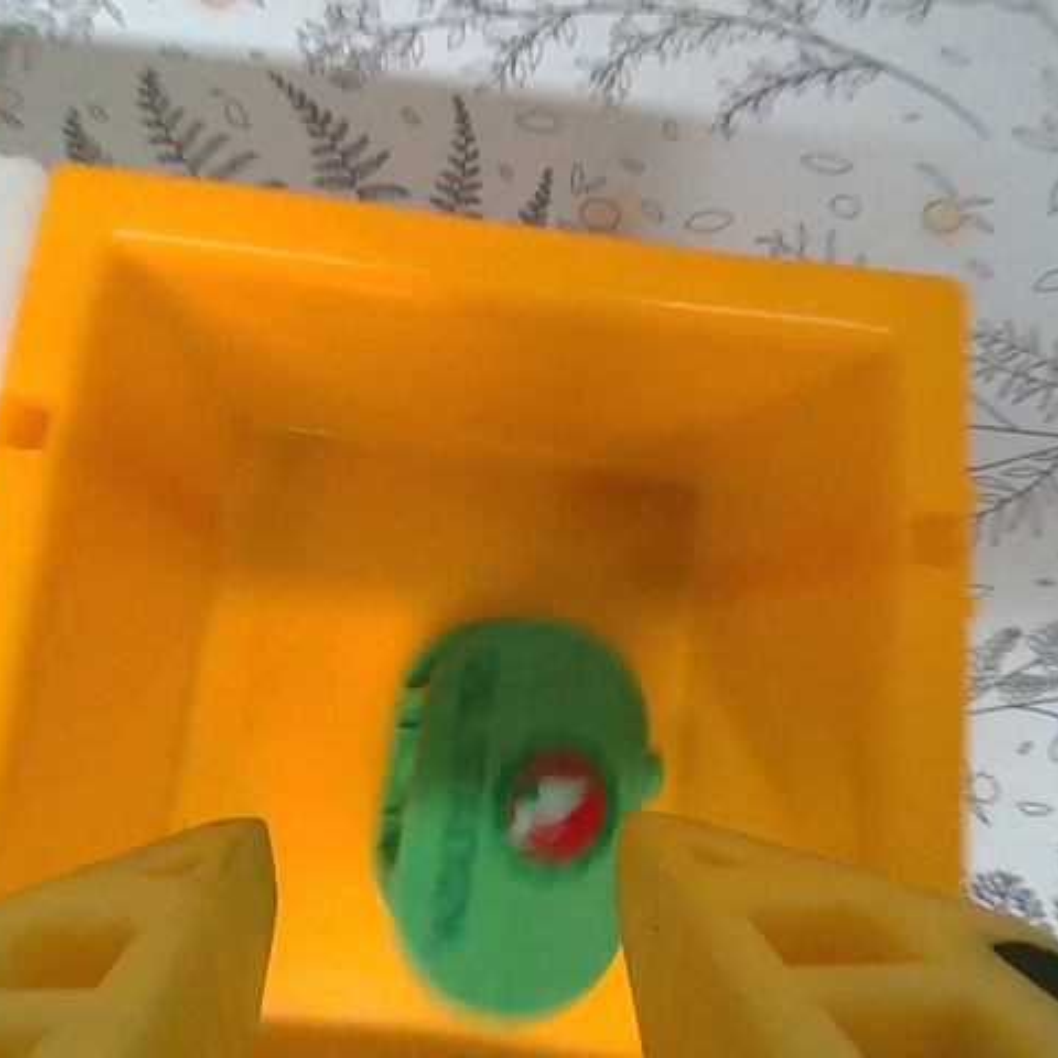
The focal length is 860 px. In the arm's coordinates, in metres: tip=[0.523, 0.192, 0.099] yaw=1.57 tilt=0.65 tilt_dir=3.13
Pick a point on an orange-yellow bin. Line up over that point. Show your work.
Orange-yellow bin: at (309, 435)
Going straight down, the gripper lands at: (441, 811)
Offset right in the image: about -0.026 m
Offset up in the image: about 0.073 m
Image right, in the arm's axes = (cos(yaw), sin(yaw)) = (cos(1.57), sin(1.57)) = (0.001, 1.000)
Image up, in the arm's axes = (-sin(yaw), cos(yaw)) = (-1.000, 0.001)
Move = offset right * image right + offset up * image up = -0.026 * (0.001, 1.000) + 0.073 * (-1.000, 0.001) = (-0.073, -0.026) m
Target = tip + move = (0.523, 0.192) + (-0.073, -0.026) = (0.450, 0.166) m
Distance to move = sqrt((-0.073)^2 + (-0.026)^2) = 0.077 m
Lined up to begin with (within 0.02 m)? 0.077 >= 0.02, so no
